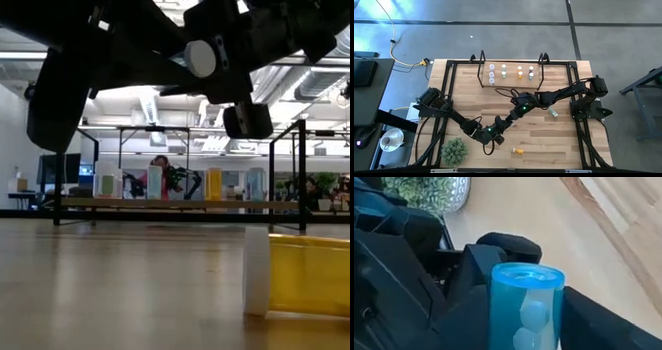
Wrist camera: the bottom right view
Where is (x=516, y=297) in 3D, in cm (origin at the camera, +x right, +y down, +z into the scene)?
(0.2, 1.0, 9.8)

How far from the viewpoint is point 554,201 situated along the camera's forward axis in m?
0.302

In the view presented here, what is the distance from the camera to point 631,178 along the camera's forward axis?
0.234 m

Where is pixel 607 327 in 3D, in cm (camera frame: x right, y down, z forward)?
(2.3, 1.5, 7.6)

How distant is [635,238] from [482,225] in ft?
0.709

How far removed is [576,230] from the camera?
28.0 centimetres

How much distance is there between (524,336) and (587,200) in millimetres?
195

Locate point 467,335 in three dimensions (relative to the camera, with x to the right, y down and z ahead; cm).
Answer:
(-0.9, 1.6, 7.1)

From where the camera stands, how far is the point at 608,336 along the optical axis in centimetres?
7.1

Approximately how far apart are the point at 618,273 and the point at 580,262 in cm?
3.9

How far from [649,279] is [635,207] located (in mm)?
52

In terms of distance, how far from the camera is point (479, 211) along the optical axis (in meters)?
0.416

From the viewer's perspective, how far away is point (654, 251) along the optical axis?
0.223 meters

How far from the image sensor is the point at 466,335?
7.1cm

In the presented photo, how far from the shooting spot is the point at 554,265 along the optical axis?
0.304 metres

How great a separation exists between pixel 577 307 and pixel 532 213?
249 millimetres

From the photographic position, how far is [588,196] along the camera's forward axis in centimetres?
26.8

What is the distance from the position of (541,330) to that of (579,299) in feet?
0.048
